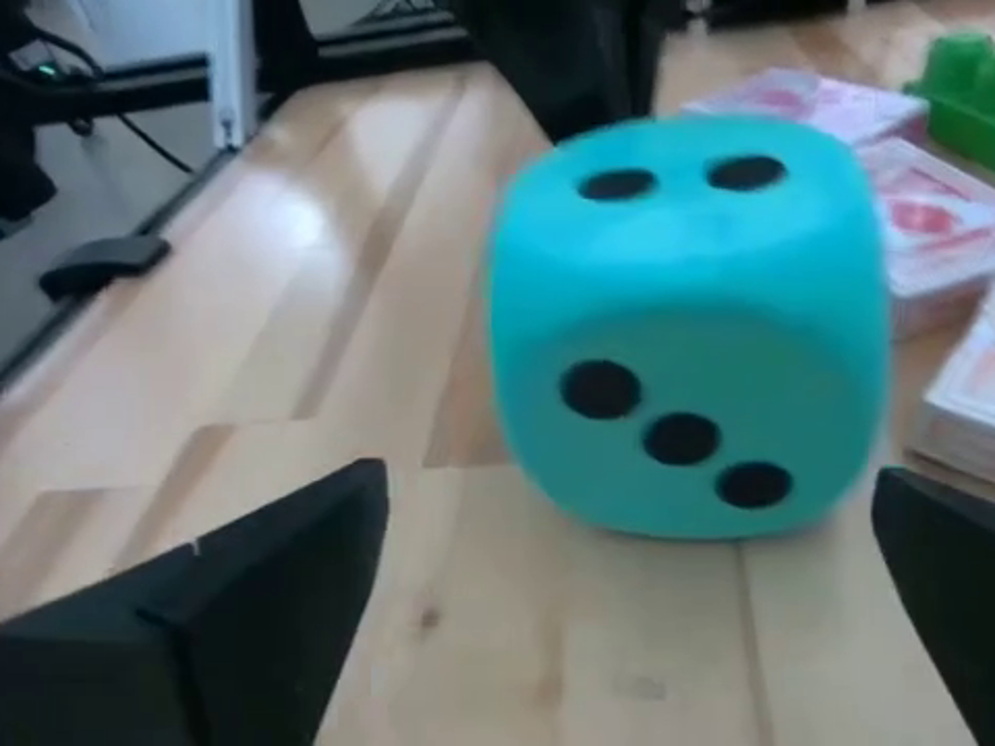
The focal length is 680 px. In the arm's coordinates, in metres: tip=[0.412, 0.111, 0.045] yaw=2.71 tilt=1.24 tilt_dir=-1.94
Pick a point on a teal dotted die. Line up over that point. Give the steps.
Teal dotted die: at (687, 291)
Spot straight below the gripper: (665, 669)
Error right in the picture ≈ 0.013 m
Error up in the picture ≈ 0.025 m
Picture right, in the arm's axes = (cos(yaw), sin(yaw)) = (cos(2.71), sin(2.71)) = (-0.908, 0.418)
Picture up, in the arm's axes = (-sin(yaw), cos(yaw)) = (-0.418, -0.908)
Move = error right × picture right + error up × picture up = 0.013 × (-0.908, 0.418) + 0.025 × (-0.418, -0.908) = (-0.022, -0.017) m
Target = tip + move = (0.412, 0.111) + (-0.022, -0.017) = (0.390, 0.094) m
Distance to move = √((-0.022)² + (-0.017)²) = 0.028 m
Lined up to begin with (within 0.02 m)? 0.028 ≥ 0.02, so no
